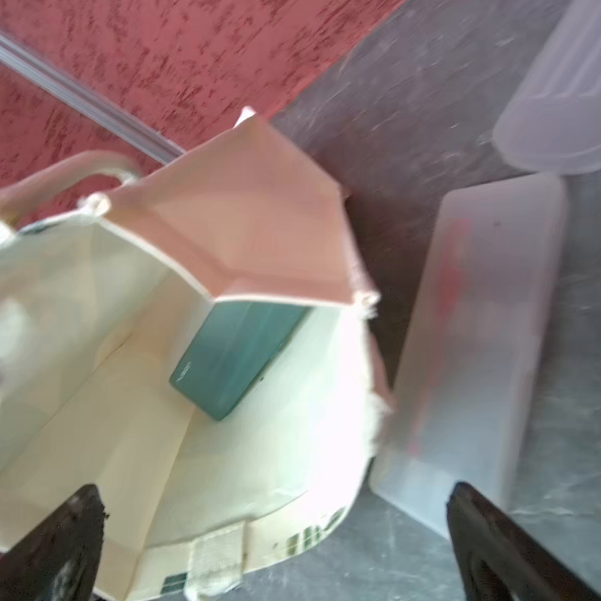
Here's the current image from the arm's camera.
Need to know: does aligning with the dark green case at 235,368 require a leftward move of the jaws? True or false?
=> True
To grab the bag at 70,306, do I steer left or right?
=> From what I can see, left.
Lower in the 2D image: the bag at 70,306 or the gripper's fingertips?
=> The gripper's fingertips are lower in the 2D image.
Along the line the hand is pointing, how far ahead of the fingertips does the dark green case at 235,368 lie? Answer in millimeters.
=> Something like 222 mm.
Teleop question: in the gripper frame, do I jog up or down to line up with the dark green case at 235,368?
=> Move down.
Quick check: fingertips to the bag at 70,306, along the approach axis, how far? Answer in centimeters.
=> Still 17 cm.
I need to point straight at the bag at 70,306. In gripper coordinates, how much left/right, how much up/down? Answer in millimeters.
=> You'd move 149 mm to the left and 27 mm down.
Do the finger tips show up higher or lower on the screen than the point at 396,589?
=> In the image, the finger tips appear higher than the point at 396,589.
